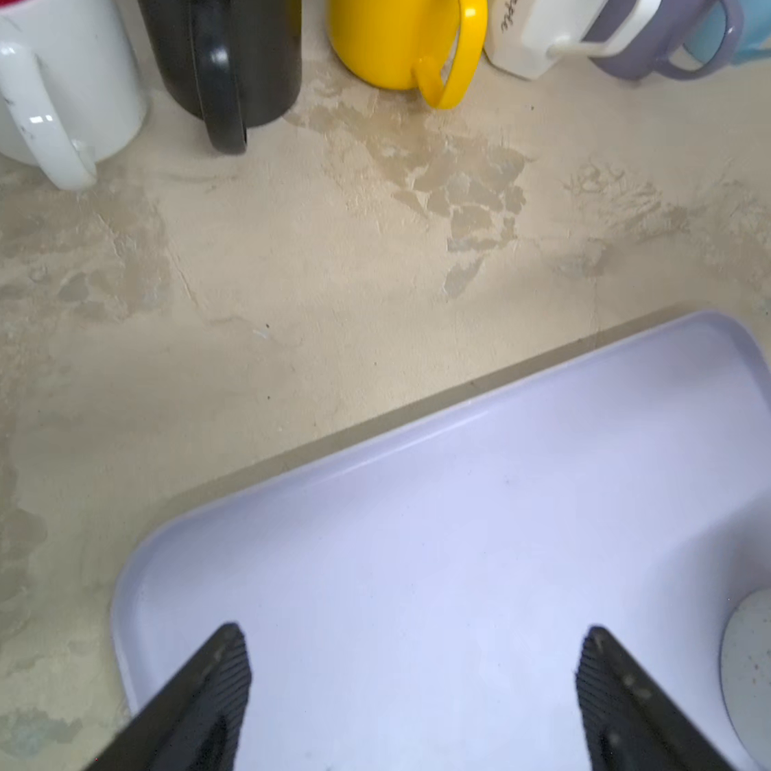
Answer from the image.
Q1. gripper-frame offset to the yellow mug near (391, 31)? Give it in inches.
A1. left by 0.4, up by 5.5, forward by 9.8

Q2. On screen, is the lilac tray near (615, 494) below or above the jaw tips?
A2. Above

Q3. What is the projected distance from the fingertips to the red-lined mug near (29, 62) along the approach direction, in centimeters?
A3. 15.1

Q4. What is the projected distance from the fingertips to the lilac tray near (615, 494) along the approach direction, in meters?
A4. 0.146

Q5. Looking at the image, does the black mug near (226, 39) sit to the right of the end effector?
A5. No

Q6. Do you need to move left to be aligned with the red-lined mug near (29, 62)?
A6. Yes

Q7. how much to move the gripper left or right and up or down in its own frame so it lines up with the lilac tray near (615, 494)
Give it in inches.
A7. right by 4.5, down by 3.1

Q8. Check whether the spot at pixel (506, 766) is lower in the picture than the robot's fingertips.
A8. Yes

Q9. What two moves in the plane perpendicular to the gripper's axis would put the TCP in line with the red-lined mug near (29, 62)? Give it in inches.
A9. left by 5.7, up by 4.5

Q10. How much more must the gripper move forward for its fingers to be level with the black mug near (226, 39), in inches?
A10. 6.8

